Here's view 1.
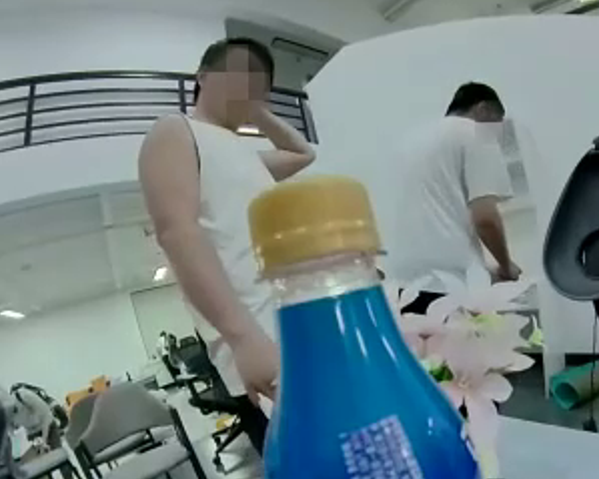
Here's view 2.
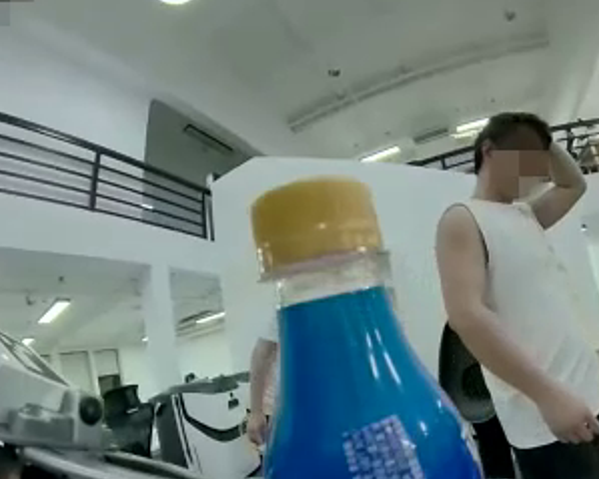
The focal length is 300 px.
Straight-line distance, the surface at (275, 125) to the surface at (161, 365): 539 cm.
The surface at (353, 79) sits 611 cm from the camera.
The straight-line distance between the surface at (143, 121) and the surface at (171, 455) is 410 cm.
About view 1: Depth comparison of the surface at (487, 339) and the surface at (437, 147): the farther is the surface at (437, 147).
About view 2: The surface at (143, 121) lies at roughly 423 cm from the camera.
